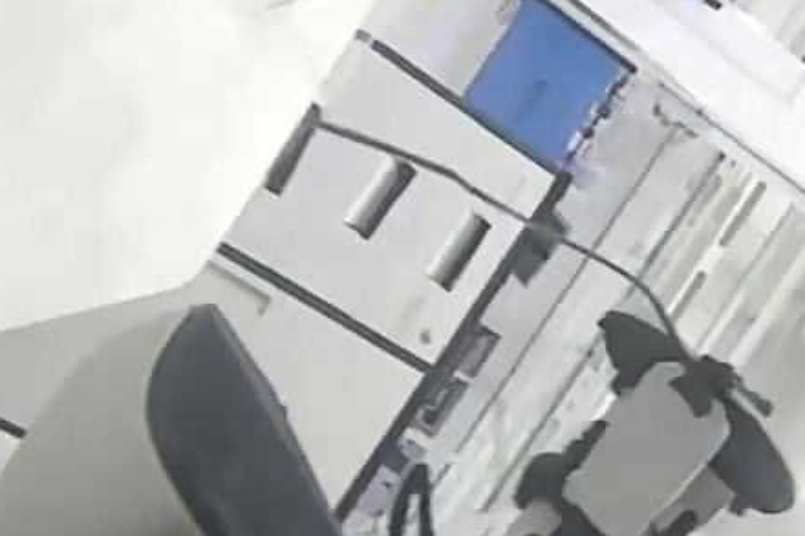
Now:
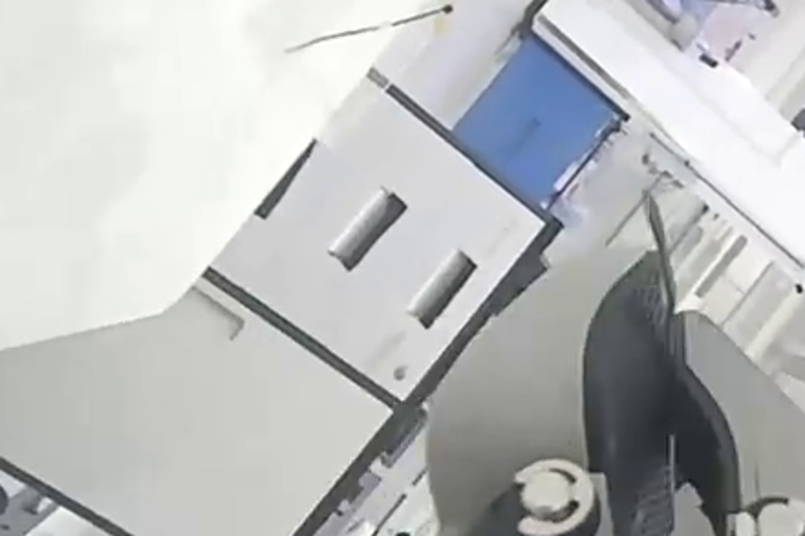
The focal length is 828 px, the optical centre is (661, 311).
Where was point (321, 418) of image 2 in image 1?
[354, 387]
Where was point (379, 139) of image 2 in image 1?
[381, 104]
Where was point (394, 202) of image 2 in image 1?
[403, 168]
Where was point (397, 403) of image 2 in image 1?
[427, 367]
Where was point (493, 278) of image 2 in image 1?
[508, 237]
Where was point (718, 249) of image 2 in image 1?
[737, 197]
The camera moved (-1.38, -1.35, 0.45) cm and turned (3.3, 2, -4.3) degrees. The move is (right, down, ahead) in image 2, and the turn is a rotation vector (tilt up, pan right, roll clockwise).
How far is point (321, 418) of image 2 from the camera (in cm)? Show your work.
Match in image 1: (354, 387)
Lens distortion: small
Corrected for the turn = (354, 387) rotated by (-3.3, -2, 4.3) degrees = (312, 412)
Disparity in x = 312 - 321 = -9 px, too small to triangulate
Depth by eye ≈ 105.5 cm
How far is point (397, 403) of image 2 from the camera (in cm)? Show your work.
Match in image 1: (427, 367)
Lens distortion: small
Corrected for the turn = (427, 367) rotated by (-3.3, -2, 4.3) degrees = (389, 397)
Disparity in x = 389 - 397 = -8 px, too small to triangulate
Depth by eye ≈ 109.6 cm
